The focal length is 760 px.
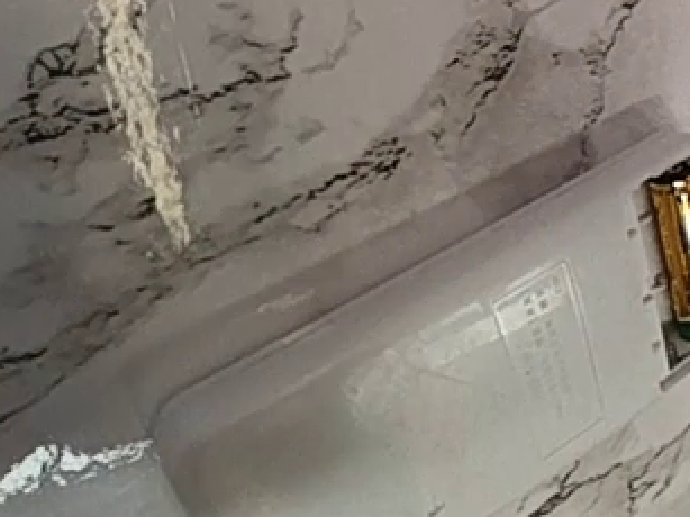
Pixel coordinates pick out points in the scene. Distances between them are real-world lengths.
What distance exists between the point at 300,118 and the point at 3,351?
0.220 ft

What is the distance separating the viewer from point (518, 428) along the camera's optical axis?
14.3 centimetres

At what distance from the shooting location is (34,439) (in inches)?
5.00

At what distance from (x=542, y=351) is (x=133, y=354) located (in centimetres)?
7.6

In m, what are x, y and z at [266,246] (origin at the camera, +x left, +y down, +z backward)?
(0.014, -0.002, -0.137)

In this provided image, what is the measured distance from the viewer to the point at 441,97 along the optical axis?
14.4 cm

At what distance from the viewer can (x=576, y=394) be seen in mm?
148

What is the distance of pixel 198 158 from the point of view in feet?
0.423

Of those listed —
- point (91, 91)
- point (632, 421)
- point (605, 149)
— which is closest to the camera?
point (91, 91)

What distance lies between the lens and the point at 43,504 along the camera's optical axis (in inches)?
5.11

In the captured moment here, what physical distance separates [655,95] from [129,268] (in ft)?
0.400

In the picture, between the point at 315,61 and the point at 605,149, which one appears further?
the point at 605,149

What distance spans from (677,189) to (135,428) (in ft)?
0.403

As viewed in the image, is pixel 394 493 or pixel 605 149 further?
pixel 605 149

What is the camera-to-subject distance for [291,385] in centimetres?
12.4

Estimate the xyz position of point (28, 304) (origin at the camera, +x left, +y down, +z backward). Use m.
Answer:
(0.054, 0.008, -0.122)

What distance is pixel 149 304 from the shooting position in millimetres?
130

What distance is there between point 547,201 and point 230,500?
0.084 m

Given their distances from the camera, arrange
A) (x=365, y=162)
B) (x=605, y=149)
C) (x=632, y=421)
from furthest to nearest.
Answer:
(x=632, y=421) > (x=605, y=149) > (x=365, y=162)

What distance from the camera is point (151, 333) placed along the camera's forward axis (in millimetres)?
132

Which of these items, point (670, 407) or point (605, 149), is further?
point (670, 407)

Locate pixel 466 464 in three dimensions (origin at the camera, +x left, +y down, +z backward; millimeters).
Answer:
(-23, 39, -140)

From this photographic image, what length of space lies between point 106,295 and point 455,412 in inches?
2.59
